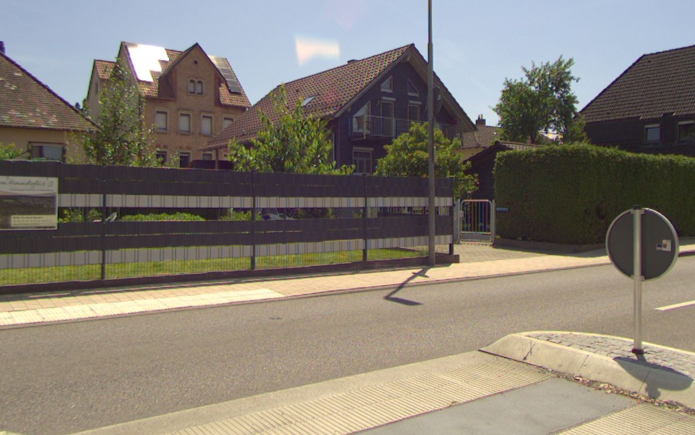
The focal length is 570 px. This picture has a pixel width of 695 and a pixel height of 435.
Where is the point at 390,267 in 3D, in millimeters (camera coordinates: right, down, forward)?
(807, 902, 11084)

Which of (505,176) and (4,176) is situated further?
(505,176)

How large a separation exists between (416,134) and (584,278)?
11882mm

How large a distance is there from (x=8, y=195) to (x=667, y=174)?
19.0m

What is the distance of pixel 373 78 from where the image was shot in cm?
2929

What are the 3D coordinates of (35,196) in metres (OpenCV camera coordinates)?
(-4.30, -0.28, 7.66)

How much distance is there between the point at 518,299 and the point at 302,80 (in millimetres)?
28944

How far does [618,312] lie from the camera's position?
301 inches

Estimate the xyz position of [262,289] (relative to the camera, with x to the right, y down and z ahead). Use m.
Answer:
(-1.25, 1.02, 8.40)

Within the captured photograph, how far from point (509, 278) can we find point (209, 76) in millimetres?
42356

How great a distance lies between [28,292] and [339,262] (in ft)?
17.7

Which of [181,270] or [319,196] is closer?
[181,270]

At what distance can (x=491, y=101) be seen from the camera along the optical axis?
3124 centimetres

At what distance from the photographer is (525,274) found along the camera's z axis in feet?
36.2

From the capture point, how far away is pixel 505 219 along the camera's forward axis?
17.5m

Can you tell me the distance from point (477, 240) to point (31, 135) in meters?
22.1

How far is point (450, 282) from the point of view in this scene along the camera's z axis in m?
9.82

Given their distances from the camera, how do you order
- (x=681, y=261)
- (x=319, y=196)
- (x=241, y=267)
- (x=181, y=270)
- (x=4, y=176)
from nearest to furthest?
(x=4, y=176), (x=181, y=270), (x=241, y=267), (x=319, y=196), (x=681, y=261)

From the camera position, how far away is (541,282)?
10132 millimetres

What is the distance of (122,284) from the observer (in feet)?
26.9

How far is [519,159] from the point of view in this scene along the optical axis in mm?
17204

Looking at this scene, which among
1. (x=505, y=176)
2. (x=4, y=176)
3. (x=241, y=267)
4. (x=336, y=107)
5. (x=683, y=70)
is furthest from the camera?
(x=683, y=70)

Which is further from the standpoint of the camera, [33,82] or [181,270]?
[33,82]
